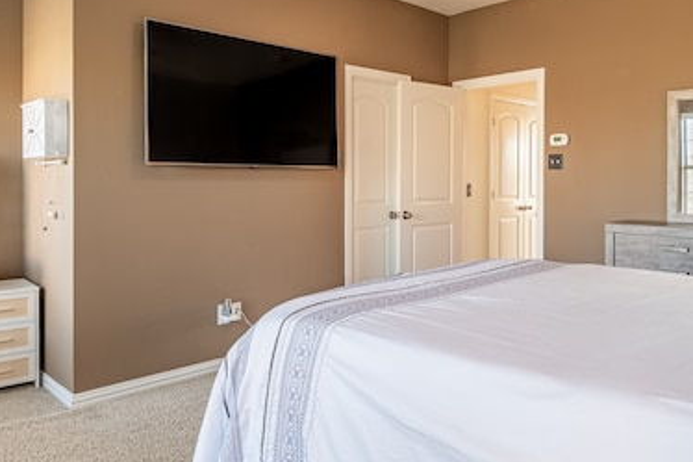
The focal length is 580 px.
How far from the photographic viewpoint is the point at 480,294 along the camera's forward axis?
79.3 inches

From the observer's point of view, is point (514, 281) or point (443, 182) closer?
point (514, 281)

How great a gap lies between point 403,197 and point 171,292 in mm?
2033

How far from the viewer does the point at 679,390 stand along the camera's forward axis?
1.11m

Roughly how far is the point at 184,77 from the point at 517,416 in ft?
9.50

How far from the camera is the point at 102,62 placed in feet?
10.4

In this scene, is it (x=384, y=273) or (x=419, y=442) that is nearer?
(x=419, y=442)

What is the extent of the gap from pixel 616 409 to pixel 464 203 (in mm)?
4305

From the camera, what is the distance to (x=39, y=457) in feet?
8.43

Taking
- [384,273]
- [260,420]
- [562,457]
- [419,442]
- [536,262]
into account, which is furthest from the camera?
[384,273]

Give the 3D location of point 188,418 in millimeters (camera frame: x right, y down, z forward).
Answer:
(-806, 948, 2983)

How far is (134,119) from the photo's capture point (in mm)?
3292

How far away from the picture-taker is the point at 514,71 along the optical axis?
4753mm

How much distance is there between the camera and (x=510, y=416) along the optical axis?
118 cm

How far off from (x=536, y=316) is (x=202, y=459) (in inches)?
41.6

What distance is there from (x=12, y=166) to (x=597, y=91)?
415 centimetres

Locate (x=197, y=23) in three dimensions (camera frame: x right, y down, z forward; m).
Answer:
(-0.92, -1.29, 3.51)

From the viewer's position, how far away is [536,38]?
4601mm

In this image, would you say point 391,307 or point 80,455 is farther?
point 80,455

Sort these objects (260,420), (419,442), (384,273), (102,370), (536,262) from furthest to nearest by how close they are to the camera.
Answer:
(384,273) > (102,370) > (536,262) > (260,420) > (419,442)

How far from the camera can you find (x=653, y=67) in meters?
4.01

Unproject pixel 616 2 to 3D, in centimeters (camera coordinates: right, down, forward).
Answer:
(197, -167, 413)

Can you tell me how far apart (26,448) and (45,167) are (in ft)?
5.23
